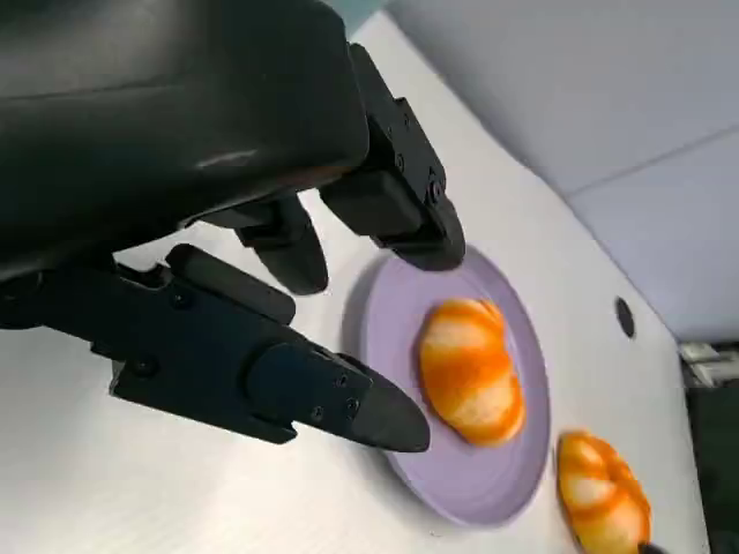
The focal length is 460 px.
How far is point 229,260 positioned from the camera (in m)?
0.242

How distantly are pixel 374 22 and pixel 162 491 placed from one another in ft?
1.294

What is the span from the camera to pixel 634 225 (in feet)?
1.872

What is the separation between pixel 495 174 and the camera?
466 millimetres

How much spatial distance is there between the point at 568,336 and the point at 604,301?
0.127 m

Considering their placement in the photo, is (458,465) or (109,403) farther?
(458,465)

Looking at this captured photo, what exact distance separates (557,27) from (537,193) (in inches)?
6.86

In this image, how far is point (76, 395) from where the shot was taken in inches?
7.04

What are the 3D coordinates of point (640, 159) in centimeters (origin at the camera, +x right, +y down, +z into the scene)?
(29.1, -13.2, 49.6)

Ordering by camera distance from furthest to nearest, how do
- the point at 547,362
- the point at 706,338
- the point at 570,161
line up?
the point at 706,338, the point at 570,161, the point at 547,362

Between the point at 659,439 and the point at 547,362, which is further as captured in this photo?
the point at 659,439

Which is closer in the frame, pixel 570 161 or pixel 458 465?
pixel 458 465

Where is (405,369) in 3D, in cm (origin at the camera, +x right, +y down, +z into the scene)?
(1.9, 5.8, 29.0)

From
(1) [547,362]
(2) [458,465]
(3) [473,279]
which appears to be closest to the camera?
(2) [458,465]

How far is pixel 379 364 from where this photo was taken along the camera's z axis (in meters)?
0.274

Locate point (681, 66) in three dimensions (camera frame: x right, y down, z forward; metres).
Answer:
(0.279, -0.195, 0.409)

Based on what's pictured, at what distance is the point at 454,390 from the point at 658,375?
1.572 feet

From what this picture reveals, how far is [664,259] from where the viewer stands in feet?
1.980

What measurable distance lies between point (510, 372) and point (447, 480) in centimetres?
8.1

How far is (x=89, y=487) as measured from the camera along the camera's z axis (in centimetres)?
17.3

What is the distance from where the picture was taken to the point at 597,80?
43.9cm

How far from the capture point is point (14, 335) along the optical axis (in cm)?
17.2

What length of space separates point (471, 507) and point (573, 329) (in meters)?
0.263
